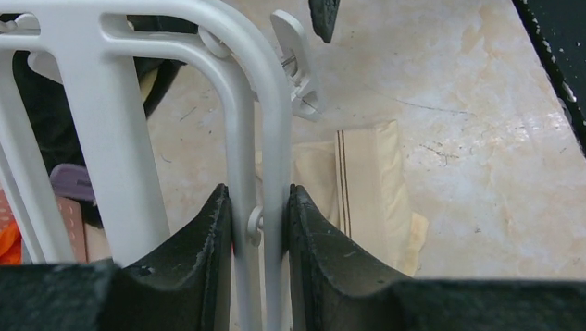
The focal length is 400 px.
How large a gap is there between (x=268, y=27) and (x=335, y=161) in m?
0.18

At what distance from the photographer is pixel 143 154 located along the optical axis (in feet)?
0.46

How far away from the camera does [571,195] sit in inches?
12.00

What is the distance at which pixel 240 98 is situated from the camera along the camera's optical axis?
116 millimetres

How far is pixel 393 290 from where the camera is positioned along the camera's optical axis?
1.55 inches

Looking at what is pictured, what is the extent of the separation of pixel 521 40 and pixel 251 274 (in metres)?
0.33

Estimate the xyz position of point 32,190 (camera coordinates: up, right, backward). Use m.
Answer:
(-0.011, -0.114, -0.167)

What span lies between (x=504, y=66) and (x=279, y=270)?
303 millimetres

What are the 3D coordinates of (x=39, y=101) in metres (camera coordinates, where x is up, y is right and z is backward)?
(0.065, -0.258, -0.383)

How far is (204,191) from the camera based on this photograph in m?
0.40

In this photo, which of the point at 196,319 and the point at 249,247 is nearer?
the point at 196,319

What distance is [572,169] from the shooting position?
309 mm

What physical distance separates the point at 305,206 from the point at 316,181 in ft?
0.81

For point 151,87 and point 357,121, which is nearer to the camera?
point 357,121

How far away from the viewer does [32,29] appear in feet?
0.41

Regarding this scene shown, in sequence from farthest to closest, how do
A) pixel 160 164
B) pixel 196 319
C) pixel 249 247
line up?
pixel 160 164, pixel 249 247, pixel 196 319

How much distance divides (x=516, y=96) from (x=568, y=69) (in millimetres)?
43

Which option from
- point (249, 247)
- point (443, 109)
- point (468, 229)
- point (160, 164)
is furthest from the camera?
point (160, 164)

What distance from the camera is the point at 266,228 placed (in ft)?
0.42

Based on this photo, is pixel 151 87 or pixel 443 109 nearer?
pixel 443 109

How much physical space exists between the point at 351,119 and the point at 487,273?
164 mm

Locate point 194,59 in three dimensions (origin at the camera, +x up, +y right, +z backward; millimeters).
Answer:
(31, -29, -113)

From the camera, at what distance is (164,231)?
16.0cm
